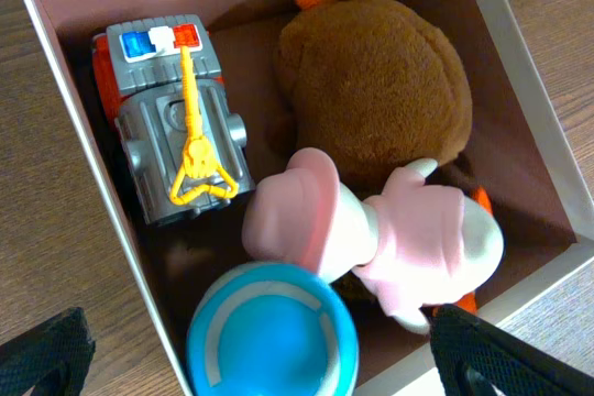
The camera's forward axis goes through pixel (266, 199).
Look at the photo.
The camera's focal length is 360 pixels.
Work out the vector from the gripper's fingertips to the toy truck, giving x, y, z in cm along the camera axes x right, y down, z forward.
(-4.5, -9.1, 3.9)
